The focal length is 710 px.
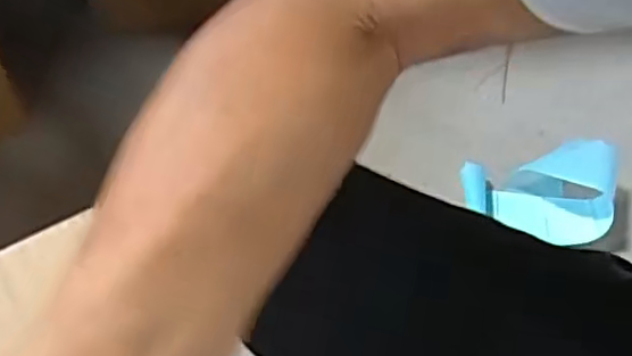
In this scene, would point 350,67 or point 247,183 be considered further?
point 350,67

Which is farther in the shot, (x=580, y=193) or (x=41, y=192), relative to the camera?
(x=41, y=192)

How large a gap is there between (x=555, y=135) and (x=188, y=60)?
2.755 ft

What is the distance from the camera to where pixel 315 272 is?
447mm

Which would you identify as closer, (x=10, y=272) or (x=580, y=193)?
(x=10, y=272)

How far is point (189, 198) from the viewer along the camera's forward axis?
9.21 inches

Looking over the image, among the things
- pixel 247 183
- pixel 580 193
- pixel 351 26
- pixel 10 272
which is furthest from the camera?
pixel 580 193

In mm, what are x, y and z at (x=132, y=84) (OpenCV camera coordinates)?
(-274, -139, 1061)

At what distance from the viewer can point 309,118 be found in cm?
28.2

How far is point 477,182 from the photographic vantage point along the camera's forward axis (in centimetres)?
94.6

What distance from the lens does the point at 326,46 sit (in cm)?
28.3

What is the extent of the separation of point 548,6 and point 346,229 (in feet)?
0.718

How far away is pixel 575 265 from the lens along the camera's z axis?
445mm

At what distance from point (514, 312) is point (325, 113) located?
0.230 m

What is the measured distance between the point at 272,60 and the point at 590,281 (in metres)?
0.276

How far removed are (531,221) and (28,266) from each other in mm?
703

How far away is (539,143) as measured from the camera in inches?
40.19

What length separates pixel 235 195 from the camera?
24.8cm

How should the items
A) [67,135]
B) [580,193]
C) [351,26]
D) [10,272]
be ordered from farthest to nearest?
[67,135] → [580,193] → [10,272] → [351,26]

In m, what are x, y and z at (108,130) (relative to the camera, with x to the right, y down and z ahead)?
(-0.307, -0.071, 1.053)

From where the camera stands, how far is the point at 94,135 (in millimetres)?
1046

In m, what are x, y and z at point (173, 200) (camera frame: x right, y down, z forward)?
(-0.046, 0.007, 0.230)

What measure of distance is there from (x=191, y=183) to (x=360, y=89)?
0.093 metres
